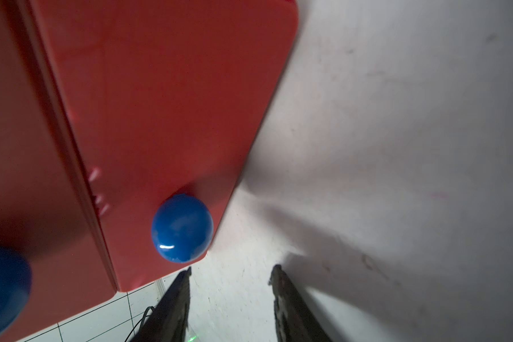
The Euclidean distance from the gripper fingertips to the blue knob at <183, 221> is 3.7 cm.
